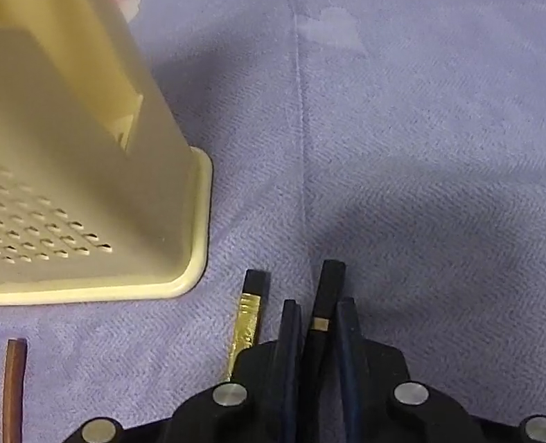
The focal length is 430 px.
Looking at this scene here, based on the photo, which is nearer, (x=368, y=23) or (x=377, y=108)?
(x=377, y=108)

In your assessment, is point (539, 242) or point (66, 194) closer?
point (66, 194)

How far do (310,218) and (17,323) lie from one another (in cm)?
13.5

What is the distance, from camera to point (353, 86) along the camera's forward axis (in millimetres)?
169

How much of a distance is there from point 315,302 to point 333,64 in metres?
0.107

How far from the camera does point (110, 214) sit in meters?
0.106

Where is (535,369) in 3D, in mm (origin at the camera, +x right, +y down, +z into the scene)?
(76, 45, 103)

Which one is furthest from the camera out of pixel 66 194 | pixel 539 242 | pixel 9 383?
pixel 9 383

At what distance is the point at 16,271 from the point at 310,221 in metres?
0.110

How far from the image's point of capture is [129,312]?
14.8 centimetres

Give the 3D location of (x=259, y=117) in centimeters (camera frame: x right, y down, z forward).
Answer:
(-0.6, -4.3, 17.4)

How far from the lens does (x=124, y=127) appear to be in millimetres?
110

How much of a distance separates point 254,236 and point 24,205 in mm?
79

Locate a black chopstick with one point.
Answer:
(326,305)

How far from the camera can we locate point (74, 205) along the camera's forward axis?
0.096m

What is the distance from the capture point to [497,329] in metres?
0.112

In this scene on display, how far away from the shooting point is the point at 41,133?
77mm

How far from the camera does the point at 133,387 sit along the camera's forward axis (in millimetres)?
134
